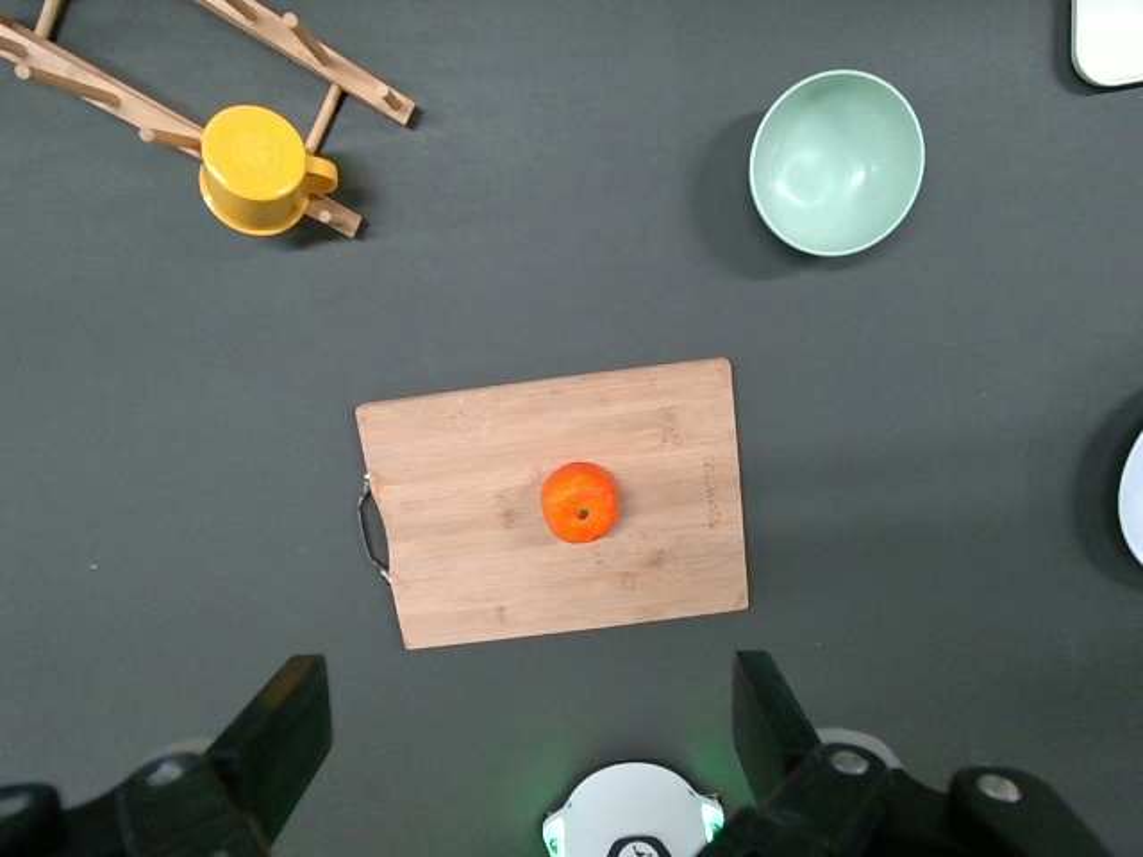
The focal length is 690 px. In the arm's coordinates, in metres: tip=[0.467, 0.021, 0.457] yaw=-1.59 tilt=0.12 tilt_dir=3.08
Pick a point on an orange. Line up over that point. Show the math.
Orange: pixel (577, 495)
Where the gripper would land: (567, 402)
Gap right in the picture ≈ 0.007 m
Gap up in the picture ≈ -0.068 m
Picture right, in the arm's axes = (cos(yaw), sin(yaw)) = (cos(-1.59), sin(-1.59)) = (-0.019, -1.000)
Picture up, in the arm's axes = (-sin(yaw), cos(yaw)) = (1.000, -0.019)
Move = gap right * picture right + gap up * picture up = 0.007 * (-0.019, -1.000) + (-0.068) * (1.000, -0.019) = (-0.068, -0.006) m
Target = tip + move = (0.467, 0.021) + (-0.068, -0.006) = (0.399, 0.015) m
Distance to move = sqrt((-0.068)^2 + (-0.006)^2) = 0.068 m
Already lined up (within 0.02 m)? 0.068 >= 0.02, so no
